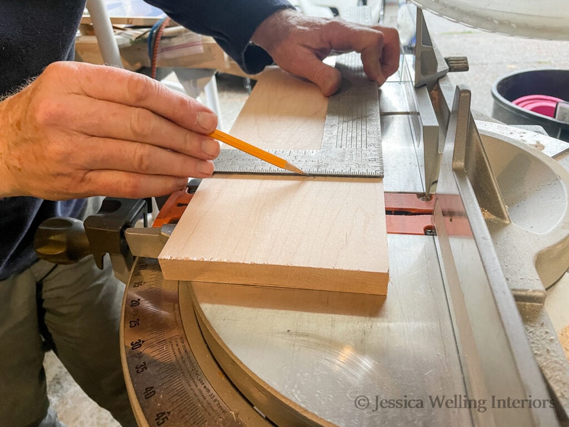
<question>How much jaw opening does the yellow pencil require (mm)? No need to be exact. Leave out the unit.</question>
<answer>6</answer>
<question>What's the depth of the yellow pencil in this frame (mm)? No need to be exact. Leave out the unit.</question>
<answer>385</answer>
